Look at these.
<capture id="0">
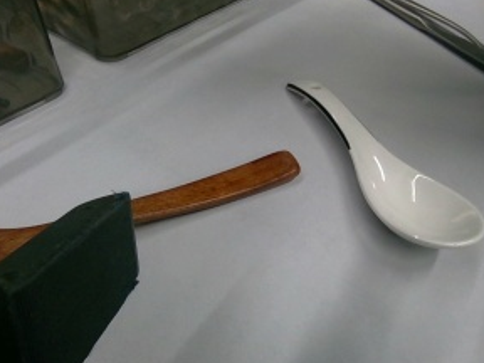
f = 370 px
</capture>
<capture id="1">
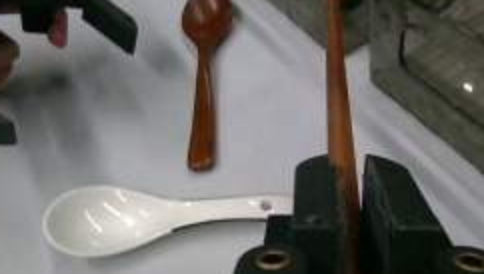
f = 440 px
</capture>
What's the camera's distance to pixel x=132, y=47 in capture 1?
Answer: 0.300 meters
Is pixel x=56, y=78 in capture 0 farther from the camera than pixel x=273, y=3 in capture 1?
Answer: no
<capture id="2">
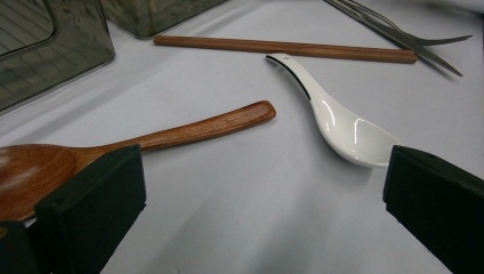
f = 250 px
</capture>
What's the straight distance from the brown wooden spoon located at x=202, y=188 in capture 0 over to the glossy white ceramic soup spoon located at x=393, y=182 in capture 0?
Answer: 0.085 meters
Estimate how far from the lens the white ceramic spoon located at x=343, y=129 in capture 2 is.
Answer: 0.157 meters
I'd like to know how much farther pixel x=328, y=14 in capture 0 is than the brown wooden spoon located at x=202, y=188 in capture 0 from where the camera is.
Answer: 0.132 meters
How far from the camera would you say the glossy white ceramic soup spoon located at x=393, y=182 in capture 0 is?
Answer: 0.159 meters
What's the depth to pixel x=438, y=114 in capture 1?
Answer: 0.226 meters
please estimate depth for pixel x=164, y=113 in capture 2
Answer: 0.161 meters
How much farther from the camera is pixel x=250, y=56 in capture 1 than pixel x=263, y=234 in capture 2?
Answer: 0.208 meters
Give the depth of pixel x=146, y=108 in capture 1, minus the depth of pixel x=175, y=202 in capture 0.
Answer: 0.167 meters
